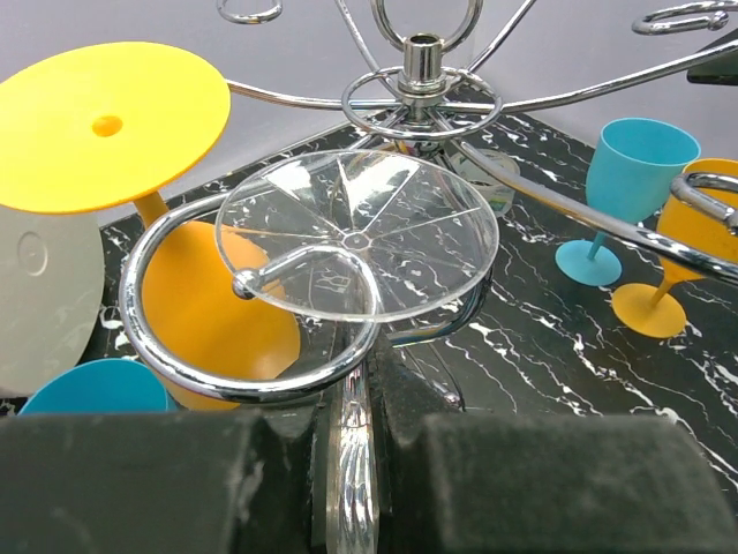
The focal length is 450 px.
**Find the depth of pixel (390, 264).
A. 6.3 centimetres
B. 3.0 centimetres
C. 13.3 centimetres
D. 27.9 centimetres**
C.

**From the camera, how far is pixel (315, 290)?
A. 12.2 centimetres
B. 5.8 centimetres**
A.

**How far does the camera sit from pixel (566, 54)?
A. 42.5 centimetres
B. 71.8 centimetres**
B.

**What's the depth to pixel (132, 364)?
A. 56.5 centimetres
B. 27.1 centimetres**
B.

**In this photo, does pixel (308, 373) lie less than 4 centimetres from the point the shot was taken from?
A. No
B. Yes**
A.

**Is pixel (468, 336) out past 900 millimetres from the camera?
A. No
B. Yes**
A.

